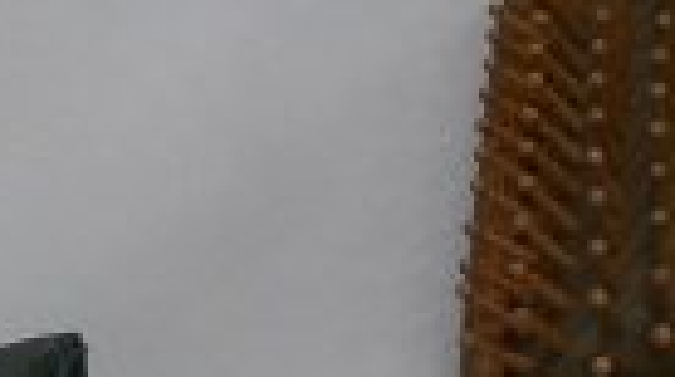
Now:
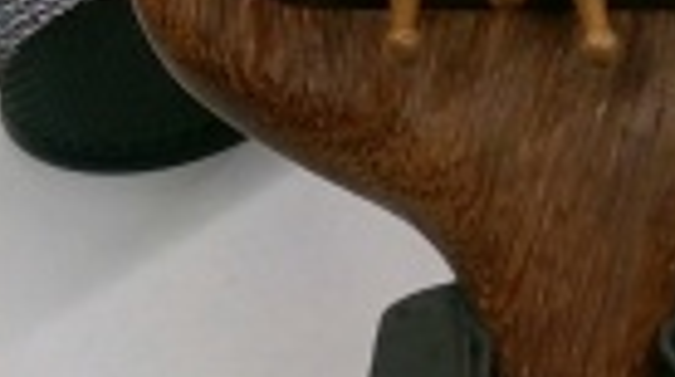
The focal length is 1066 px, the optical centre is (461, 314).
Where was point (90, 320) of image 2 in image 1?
out of view
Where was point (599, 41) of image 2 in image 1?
moved
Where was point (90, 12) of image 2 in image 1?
out of view
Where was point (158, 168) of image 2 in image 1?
out of view
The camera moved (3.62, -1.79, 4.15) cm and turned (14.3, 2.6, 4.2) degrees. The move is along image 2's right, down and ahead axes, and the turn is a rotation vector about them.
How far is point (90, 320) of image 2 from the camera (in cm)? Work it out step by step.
Same point in image 1: out of view, so can't triangulate
Estimated depth ~ 22.9 cm
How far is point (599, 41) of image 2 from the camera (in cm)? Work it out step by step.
Same point in image 1: it moved, so can't triangulate
Estimated depth ~ 7.4 cm
